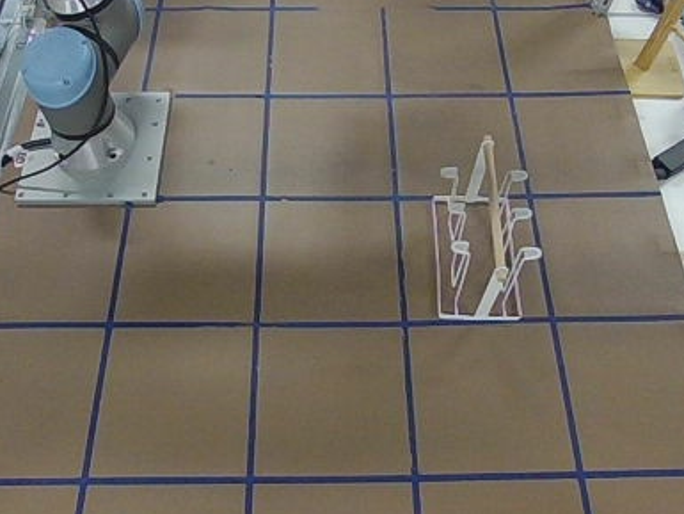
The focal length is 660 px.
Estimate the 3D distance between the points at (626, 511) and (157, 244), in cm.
83.3
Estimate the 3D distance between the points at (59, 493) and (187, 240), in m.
0.434
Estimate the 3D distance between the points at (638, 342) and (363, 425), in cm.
45.9
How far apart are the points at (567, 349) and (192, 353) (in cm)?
59.4
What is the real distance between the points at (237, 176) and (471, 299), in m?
0.471
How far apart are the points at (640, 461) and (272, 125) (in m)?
0.837
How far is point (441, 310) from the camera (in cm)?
107.0
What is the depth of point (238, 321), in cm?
106.7
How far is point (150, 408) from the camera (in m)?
1.000
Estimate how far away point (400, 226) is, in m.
1.151
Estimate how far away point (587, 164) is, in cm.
121.5
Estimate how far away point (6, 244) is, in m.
1.140
